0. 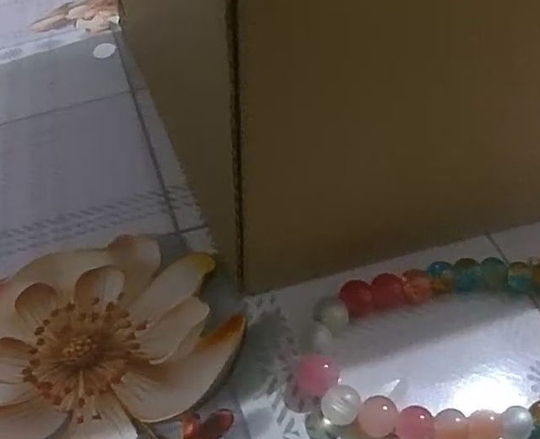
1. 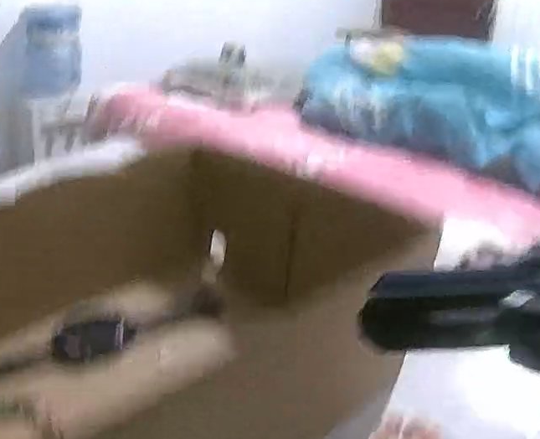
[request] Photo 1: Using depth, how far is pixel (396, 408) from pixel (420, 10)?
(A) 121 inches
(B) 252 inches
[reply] (A)
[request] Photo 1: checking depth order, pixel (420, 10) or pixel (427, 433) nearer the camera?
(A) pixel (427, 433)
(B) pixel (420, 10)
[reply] (A)
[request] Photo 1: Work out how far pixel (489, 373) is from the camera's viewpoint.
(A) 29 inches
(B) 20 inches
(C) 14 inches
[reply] (C)
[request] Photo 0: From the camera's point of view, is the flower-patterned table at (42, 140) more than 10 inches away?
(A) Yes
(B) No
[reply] (B)
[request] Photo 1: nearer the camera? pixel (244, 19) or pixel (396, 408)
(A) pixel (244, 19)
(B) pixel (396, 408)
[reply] (B)
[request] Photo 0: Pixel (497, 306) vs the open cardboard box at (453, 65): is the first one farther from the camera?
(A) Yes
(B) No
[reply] (A)
